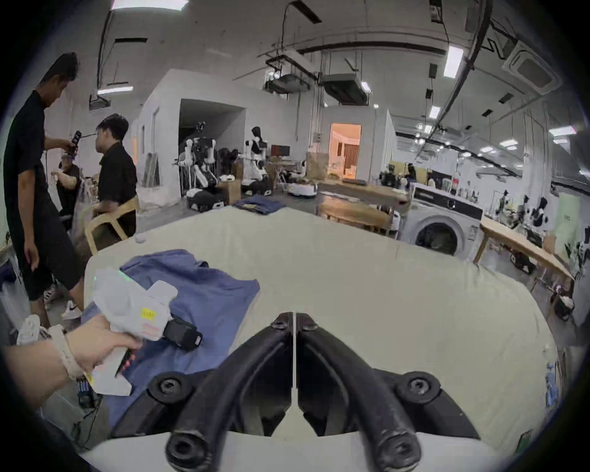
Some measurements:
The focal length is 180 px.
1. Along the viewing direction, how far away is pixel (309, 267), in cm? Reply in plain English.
From the lens, pixel (309, 267) is about 54.2 cm away.
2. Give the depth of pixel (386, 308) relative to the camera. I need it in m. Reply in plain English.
Pixel (386, 308) has a depth from the camera of 0.389 m.
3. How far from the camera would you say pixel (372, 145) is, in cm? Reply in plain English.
Pixel (372, 145) appears at a camera distance of 502.4 cm.
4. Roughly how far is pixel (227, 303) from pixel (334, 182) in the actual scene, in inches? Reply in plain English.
Taking depth into account, pixel (227, 303) and pixel (334, 182) are 51.7 in apart.
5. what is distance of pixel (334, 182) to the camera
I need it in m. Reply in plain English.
The range from the camera to pixel (334, 182) is 1.430 m.
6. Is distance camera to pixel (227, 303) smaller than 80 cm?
yep
